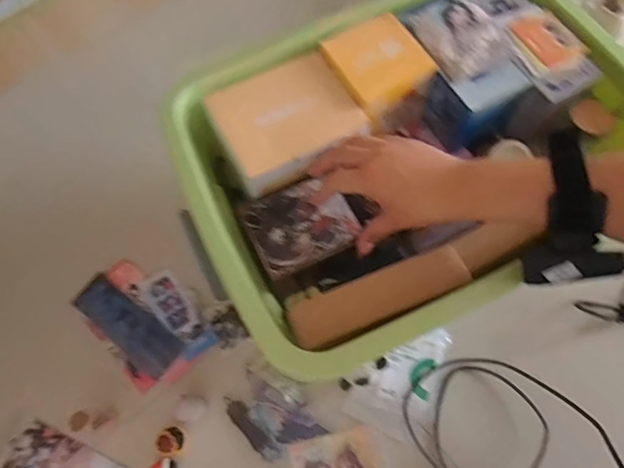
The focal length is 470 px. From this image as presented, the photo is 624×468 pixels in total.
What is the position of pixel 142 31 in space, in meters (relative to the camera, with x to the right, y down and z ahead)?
(-0.333, -0.399, 0.921)

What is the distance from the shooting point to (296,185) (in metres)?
0.486

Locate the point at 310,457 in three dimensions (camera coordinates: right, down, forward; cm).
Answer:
(-0.2, 27.9, 58.4)

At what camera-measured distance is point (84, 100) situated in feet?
3.022

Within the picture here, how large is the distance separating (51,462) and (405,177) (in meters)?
0.567

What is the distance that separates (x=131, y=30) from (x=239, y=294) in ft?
2.424

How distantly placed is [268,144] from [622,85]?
14.38 inches

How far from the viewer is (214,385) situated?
62.2 centimetres

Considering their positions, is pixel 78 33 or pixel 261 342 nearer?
pixel 261 342

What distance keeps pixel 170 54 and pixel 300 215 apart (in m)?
0.671

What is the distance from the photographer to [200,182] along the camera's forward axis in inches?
17.56

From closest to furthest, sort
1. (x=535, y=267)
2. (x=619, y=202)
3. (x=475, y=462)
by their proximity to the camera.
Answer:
(x=619, y=202) → (x=535, y=267) → (x=475, y=462)

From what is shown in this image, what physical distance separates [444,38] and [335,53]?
4.60 inches

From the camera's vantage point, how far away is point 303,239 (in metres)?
0.461

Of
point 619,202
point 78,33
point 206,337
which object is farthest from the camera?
point 78,33

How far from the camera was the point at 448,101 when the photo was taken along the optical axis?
0.492m

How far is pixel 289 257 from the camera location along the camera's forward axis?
45.3 centimetres

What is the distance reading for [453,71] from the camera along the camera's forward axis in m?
0.483

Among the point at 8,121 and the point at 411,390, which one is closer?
the point at 411,390

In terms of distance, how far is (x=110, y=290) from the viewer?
67.3cm

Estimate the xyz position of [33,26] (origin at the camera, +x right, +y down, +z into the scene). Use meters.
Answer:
(-0.480, -0.358, 0.811)

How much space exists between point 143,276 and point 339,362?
412 mm

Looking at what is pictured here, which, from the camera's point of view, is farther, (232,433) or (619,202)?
(232,433)
